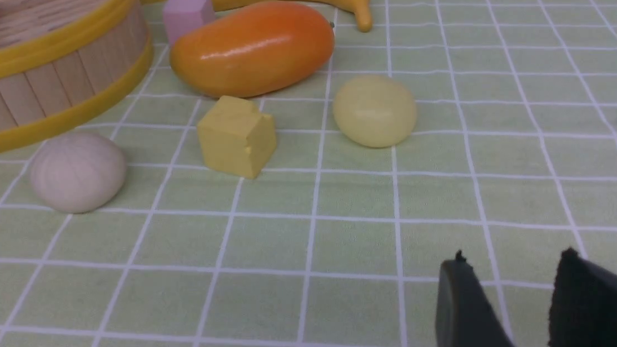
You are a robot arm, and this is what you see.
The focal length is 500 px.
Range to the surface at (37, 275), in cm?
The estimated depth of the surface at (37, 275) from the camera is 27.2 cm.
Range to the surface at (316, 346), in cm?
The estimated depth of the surface at (316, 346) from the camera is 23.4 cm.
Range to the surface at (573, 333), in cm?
The estimated depth of the surface at (573, 333) from the camera is 10.4 cm.
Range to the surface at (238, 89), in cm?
The estimated depth of the surface at (238, 89) from the camera is 36.6 cm.
